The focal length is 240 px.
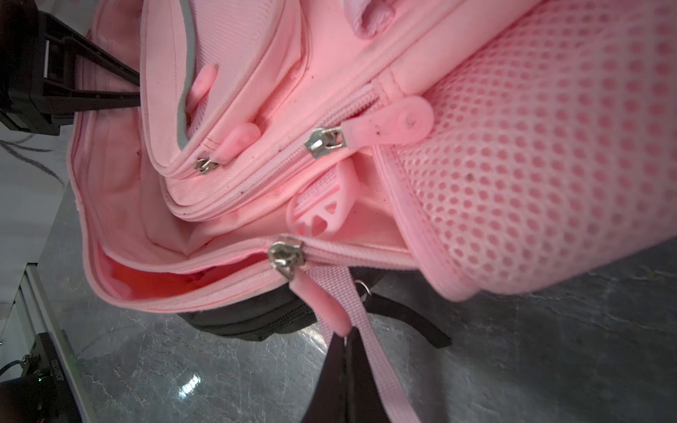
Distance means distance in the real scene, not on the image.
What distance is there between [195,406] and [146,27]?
0.993 ft

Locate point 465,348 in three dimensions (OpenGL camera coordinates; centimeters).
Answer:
(6.5, -6.9, -12.4)

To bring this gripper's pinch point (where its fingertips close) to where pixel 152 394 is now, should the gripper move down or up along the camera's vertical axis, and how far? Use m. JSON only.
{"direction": "down", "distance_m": 0.131}

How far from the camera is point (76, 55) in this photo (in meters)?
0.18

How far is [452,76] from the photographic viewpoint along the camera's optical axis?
68 millimetres

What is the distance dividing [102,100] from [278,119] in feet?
0.59

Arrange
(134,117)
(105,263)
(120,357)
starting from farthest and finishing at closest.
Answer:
(120,357)
(134,117)
(105,263)

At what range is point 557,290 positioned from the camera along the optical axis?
0.365ft

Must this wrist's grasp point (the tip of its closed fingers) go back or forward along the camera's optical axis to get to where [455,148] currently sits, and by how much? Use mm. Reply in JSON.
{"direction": "back", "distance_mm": 32}

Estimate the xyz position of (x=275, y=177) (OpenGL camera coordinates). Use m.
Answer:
(-0.031, 0.013, -0.109)

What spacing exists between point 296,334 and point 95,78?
0.825ft

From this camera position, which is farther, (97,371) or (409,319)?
(97,371)

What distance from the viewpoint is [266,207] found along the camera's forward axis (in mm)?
120

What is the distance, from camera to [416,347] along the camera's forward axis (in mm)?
136

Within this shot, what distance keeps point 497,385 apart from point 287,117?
154 millimetres

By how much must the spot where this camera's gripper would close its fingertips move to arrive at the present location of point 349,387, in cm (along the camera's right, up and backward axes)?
(0.2, 0.4, 2.9)

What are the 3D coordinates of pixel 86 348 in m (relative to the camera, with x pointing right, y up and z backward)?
(-0.362, -0.187, -0.337)

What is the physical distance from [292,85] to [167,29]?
0.14m

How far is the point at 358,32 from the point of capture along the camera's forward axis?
0.07 metres

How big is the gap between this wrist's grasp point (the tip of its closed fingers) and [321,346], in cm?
8.2

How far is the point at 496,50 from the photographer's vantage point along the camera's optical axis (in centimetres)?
6.1

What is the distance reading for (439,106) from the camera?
0.226 feet

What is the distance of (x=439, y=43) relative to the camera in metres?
0.06

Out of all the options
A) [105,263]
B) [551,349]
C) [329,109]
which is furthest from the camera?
[105,263]

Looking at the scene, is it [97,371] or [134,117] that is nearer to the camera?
[134,117]

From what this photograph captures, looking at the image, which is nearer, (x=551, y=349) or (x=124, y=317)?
(x=551, y=349)

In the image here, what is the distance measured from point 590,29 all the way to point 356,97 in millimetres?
56
